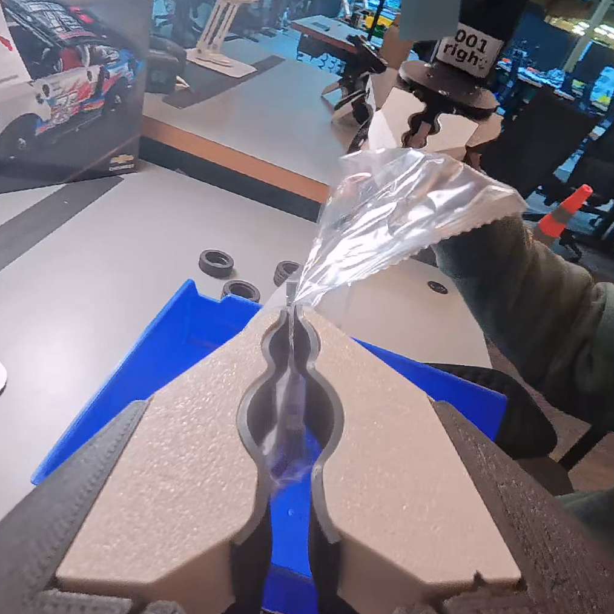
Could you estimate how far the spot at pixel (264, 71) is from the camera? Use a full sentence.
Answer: The depth at the spot at pixel (264, 71) is 145.1 cm.
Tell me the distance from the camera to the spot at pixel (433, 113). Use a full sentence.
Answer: The camera is separated from the spot at pixel (433, 113) by 35.6 cm.
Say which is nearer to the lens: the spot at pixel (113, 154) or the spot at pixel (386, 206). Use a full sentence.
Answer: Of the spot at pixel (113, 154) and the spot at pixel (386, 206), the shallower in depth is the spot at pixel (386, 206).
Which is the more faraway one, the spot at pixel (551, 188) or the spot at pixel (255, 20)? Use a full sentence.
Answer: Of the spot at pixel (551, 188) and the spot at pixel (255, 20), the more distant from the viewpoint is the spot at pixel (255, 20).
